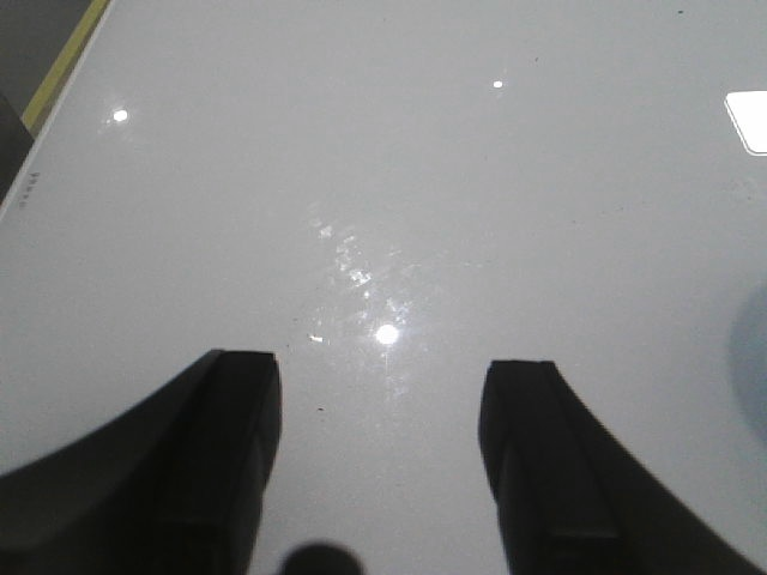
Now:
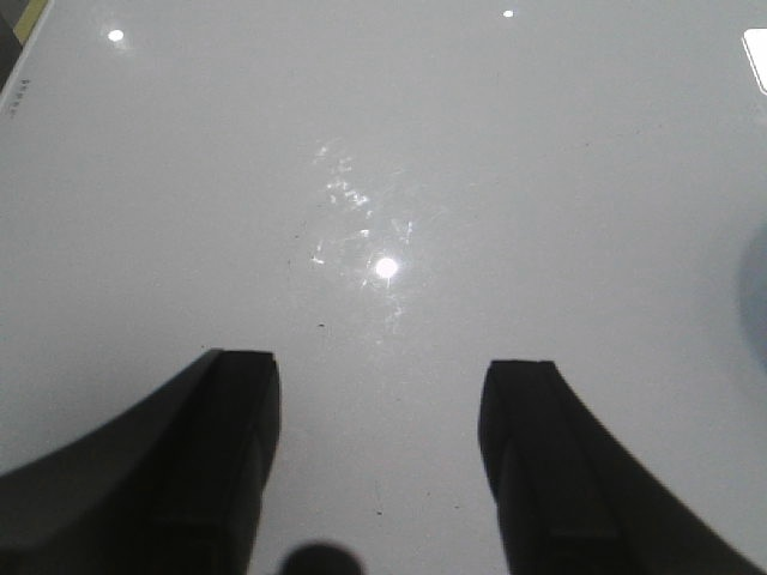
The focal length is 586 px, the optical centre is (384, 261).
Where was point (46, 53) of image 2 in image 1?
[55, 147]
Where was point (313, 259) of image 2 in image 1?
[312, 340]
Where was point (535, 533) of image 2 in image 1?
on the gripper
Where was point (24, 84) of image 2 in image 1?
[34, 177]
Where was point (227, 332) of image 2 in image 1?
hidden
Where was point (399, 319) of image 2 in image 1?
[398, 400]
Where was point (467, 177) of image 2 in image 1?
[460, 257]
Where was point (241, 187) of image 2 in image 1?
[242, 271]
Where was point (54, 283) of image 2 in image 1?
[58, 372]
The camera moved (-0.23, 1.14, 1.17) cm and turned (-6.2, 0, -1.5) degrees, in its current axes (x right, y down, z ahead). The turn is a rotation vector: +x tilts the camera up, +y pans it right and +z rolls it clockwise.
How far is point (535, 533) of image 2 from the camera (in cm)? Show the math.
Match in image 1: it moves with the camera, so can't triangulate
Depth by eye ≈ 7.8 cm
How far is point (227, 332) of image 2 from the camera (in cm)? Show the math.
Match in image 1: hidden, so can't triangulate
Depth by eye ≈ 36.8 cm
